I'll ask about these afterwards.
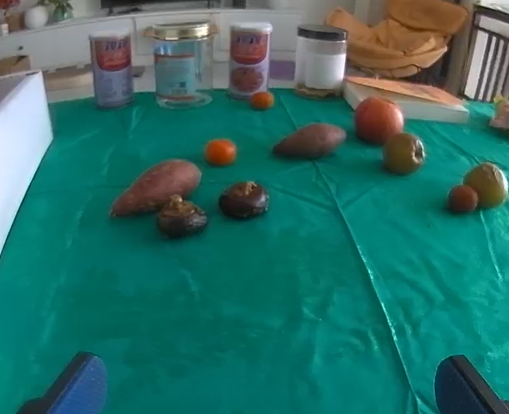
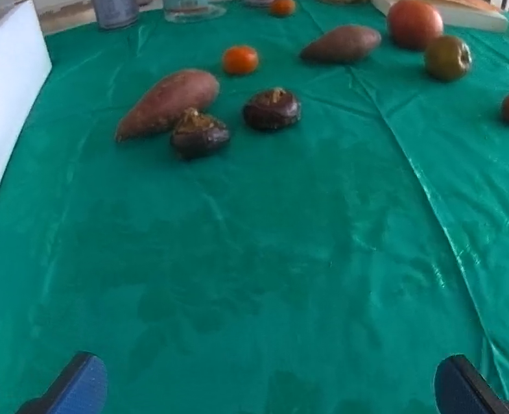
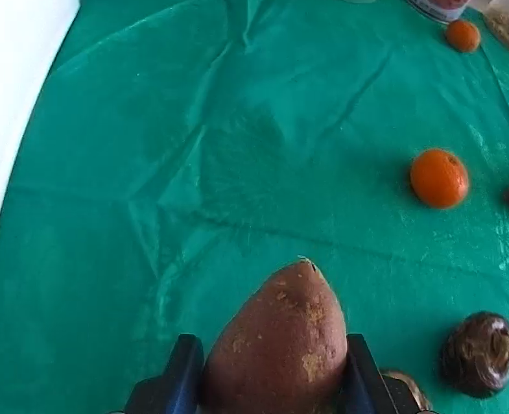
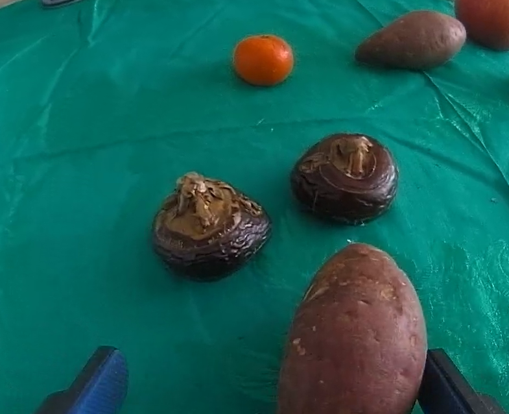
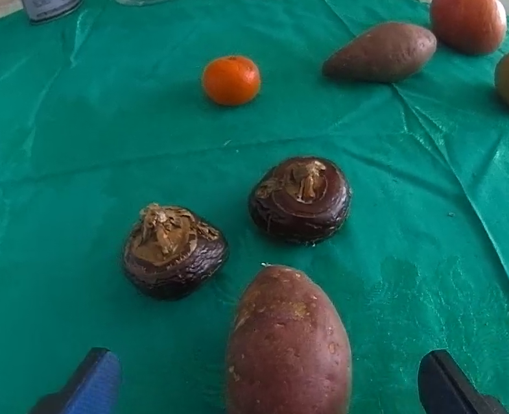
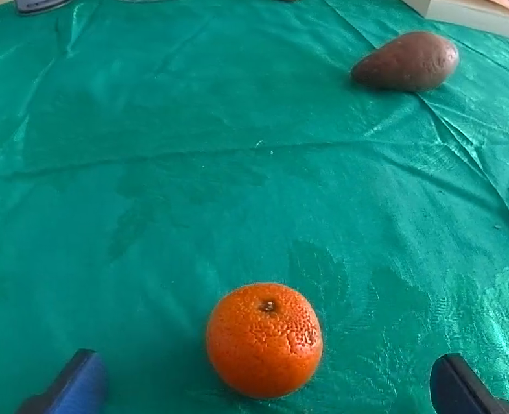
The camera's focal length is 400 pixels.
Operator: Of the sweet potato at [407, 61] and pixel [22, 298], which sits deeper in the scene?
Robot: The sweet potato at [407, 61]
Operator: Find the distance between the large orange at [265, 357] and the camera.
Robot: 9.6 cm
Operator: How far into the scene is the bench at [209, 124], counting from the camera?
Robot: 19.4 cm
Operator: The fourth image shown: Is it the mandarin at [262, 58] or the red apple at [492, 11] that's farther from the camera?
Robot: The red apple
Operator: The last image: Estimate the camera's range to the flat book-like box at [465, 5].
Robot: 34.9 cm
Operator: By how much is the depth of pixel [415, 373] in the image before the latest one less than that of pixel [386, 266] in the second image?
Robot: 7.2 cm
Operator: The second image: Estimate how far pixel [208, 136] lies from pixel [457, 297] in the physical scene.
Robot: 18.6 cm
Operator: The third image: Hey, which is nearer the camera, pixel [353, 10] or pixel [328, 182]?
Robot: Pixel [328, 182]
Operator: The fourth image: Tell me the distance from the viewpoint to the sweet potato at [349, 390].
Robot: 7.9 cm
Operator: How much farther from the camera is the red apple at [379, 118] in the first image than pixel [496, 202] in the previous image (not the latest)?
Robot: 28.9 cm
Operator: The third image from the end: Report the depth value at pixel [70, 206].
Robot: 16.4 cm
